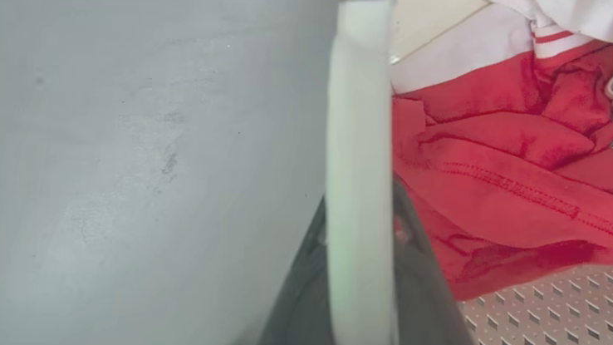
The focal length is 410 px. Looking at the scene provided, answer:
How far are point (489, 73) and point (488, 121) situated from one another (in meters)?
0.029

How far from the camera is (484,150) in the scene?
0.212 metres

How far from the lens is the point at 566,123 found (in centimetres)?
20.3

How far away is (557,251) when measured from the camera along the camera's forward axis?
0.214 m

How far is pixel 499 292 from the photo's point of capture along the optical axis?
0.235m

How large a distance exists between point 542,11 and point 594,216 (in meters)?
0.114

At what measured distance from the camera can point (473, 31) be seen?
0.222 meters

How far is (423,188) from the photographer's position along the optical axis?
0.744 feet

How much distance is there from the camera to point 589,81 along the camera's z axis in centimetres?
19.7

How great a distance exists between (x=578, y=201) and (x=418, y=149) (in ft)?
0.292

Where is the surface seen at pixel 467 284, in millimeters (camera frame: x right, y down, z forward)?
(96, 68, 236)

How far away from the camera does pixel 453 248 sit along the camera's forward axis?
0.239m

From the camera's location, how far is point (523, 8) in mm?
211

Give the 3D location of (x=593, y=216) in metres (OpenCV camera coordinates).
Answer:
(0.148, 0.023, 0.191)

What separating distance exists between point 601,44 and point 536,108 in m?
0.047

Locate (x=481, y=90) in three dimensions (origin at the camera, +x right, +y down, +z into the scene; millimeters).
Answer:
(101, -48, 224)
